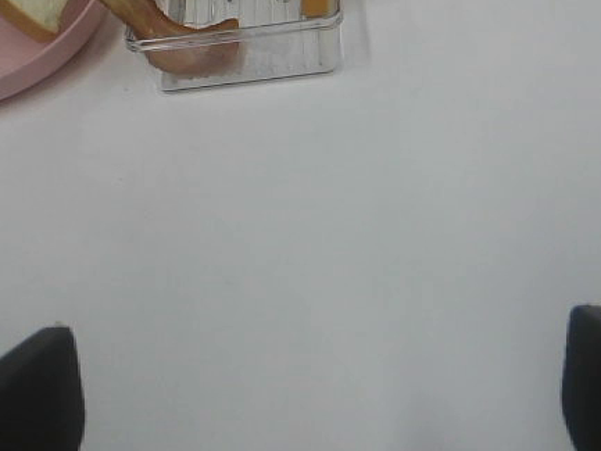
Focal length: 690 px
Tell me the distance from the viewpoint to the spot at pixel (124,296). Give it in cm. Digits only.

37.6

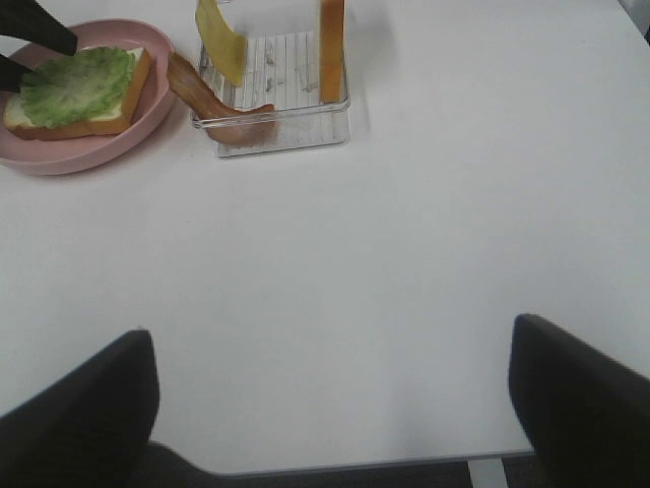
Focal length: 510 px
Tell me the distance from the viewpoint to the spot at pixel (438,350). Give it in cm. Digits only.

33.2

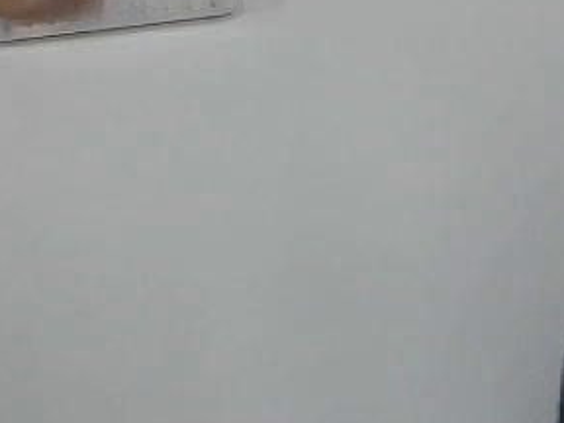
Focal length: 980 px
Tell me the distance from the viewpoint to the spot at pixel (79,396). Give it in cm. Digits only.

34.8

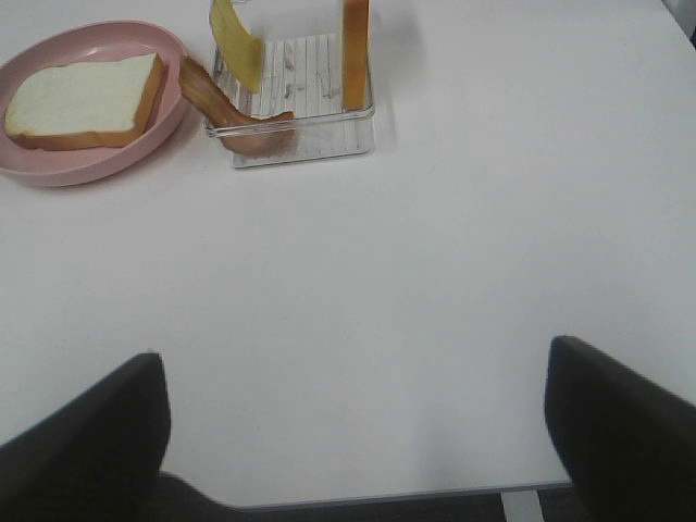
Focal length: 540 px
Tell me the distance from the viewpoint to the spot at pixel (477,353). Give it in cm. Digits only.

33.9

